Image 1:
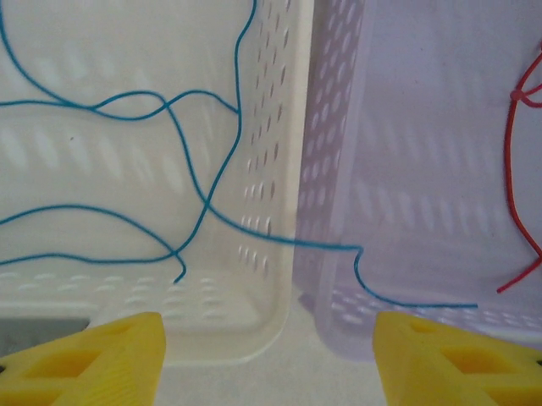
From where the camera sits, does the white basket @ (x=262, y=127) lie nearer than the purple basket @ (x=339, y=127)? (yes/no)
yes

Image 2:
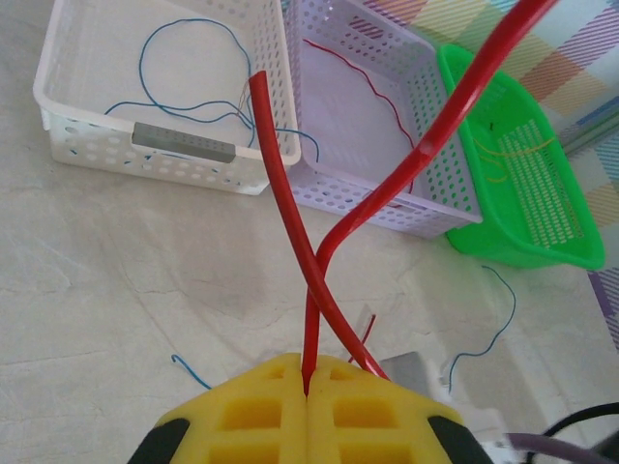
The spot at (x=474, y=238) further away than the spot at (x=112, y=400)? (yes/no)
yes

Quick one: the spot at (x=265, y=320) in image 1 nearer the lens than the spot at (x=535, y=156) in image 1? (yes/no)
yes

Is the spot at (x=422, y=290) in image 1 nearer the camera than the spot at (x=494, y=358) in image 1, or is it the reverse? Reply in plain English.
Measured from the camera, the closer of the spot at (x=422, y=290) in image 1 and the spot at (x=494, y=358) in image 1 is the spot at (x=494, y=358) in image 1.

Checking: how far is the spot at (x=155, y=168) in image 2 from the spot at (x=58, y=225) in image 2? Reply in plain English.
The distance separating the spot at (x=155, y=168) in image 2 and the spot at (x=58, y=225) in image 2 is roughly 9.0 centimetres.

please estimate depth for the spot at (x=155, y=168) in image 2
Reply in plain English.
The spot at (x=155, y=168) in image 2 lies at roughly 34.2 centimetres from the camera.

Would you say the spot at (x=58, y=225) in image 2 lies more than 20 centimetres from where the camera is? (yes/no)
yes

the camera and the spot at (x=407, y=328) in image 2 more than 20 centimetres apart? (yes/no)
yes

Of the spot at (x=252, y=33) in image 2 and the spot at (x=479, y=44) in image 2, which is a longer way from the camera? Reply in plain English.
Ranking the spot at (x=252, y=33) in image 2 and the spot at (x=479, y=44) in image 2 by depth, the farther comes out as the spot at (x=479, y=44) in image 2.

